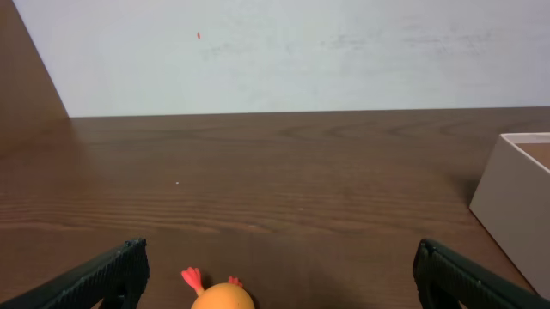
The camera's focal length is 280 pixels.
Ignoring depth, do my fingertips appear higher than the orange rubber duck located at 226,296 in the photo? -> Yes.
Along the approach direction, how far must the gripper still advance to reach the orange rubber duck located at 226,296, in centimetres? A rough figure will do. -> The orange rubber duck located at 226,296: 7 centimetres.
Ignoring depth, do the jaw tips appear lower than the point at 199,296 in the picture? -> No.
